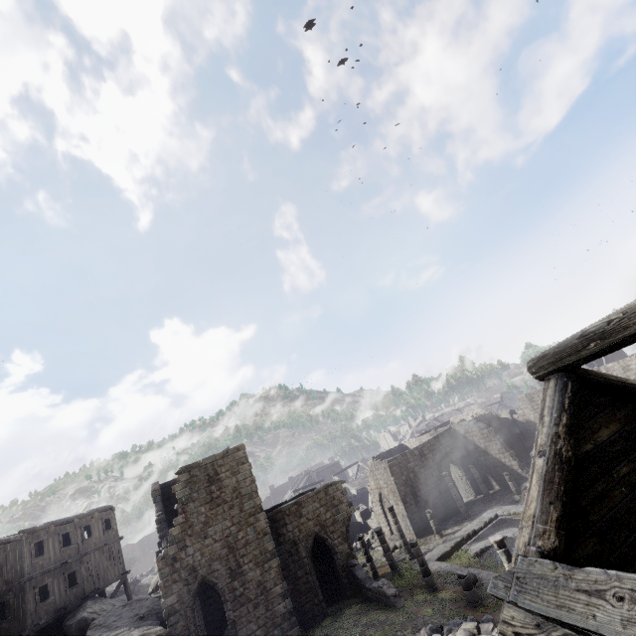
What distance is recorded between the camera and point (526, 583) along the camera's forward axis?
3115mm

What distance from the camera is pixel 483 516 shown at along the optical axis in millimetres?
26750

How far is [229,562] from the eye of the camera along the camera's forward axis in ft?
58.2

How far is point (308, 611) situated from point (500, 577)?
21.1 m

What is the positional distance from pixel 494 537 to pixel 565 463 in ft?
44.8

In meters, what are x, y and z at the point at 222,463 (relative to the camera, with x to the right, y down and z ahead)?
(-6.04, 9.17, 20.03)

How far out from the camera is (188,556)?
17.4 metres

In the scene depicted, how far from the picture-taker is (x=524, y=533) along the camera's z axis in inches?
143

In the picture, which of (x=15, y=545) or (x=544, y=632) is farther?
(x=15, y=545)

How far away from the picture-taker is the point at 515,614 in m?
3.04

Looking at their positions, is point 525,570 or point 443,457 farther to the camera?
point 443,457

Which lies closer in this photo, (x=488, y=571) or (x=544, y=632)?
(x=544, y=632)

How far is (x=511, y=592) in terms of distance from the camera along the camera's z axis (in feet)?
10.5

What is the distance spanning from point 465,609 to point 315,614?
8.66 meters

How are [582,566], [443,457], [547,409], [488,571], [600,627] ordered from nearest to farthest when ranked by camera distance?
[600,627] < [582,566] < [547,409] < [488,571] < [443,457]

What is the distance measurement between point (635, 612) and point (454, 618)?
17.8 meters

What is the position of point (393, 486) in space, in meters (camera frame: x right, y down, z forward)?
(7.23, 16.23, 30.64)

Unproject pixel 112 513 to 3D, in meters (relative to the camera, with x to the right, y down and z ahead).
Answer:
(-19.22, 18.29, 29.78)

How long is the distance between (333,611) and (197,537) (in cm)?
946

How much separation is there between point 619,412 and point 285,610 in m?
20.4

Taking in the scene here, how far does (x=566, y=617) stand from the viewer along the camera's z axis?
262cm

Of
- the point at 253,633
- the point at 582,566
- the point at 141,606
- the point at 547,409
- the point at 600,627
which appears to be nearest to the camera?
the point at 600,627

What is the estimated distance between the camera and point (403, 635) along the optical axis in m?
14.1
